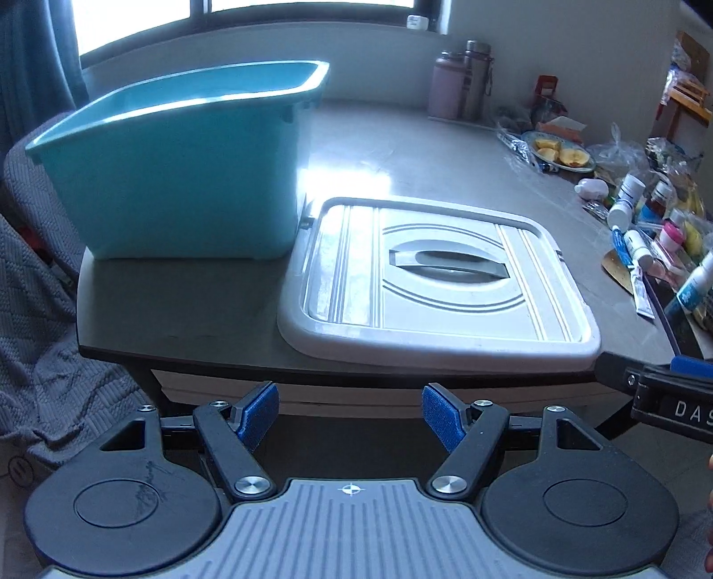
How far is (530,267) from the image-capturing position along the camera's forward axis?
0.347 meters

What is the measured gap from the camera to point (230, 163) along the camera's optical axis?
24.1 cm

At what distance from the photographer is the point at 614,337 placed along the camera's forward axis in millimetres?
301

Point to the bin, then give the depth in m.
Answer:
(178,165), 0.236 m

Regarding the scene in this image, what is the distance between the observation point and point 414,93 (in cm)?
81.2

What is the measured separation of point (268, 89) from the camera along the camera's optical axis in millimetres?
357

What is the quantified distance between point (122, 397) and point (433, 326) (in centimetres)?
58.8

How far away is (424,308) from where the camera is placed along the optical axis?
0.966 feet

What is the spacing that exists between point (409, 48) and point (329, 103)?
0.282m

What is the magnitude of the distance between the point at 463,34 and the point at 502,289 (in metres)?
0.823

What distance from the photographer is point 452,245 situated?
0.360 metres

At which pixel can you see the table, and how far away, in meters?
[401, 152], 0.567 meters

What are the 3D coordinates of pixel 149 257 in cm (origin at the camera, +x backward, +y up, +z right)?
(-32.4, 5.6, -23.1)

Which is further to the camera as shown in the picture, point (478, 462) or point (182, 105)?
point (182, 105)

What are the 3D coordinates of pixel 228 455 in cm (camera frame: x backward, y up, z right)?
(-6.9, -3.5, -2.9)

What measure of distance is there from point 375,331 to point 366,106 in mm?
764

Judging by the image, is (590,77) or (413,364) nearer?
(413,364)

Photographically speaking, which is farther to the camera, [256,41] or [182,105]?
[256,41]

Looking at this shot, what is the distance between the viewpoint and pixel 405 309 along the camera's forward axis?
0.292 metres
